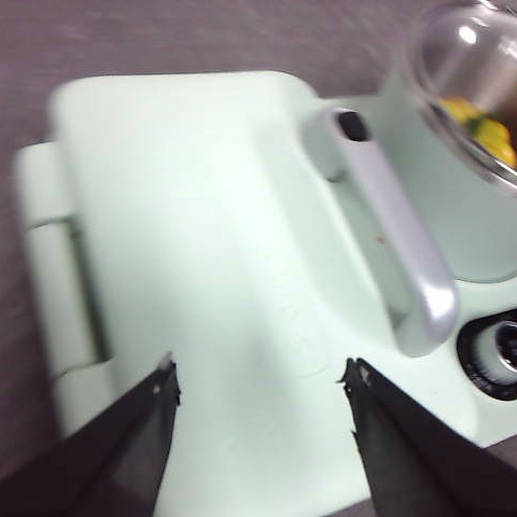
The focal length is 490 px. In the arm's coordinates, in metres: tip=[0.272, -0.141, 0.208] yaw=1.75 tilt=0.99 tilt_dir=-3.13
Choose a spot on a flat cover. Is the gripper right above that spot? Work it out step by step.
Flat cover: at (225, 268)
Going straight down, the gripper lands at: (212, 463)
Gap right in the image ≈ 0.001 m
Gap up in the image ≈ 0.088 m
Image right, in the arm's axes = (cos(yaw), sin(yaw)) = (cos(1.75), sin(1.75)) = (-0.178, 0.984)
Image up, in the arm's axes = (-sin(yaw), cos(yaw)) = (-0.984, -0.178)
Move = gap right · image right + gap up · image up = 0.001 · (-0.178, 0.984) + 0.088 · (-0.984, -0.178) = (-0.087, -0.015) m
New position = tip + move = (0.272, -0.141) + (-0.087, -0.015) = (0.185, -0.156) m
Length of the move = √((-0.087)² + (-0.015)²) = 0.088 m
Lined up (within 0.02 m)? 0.088 ≥ 0.02, so no
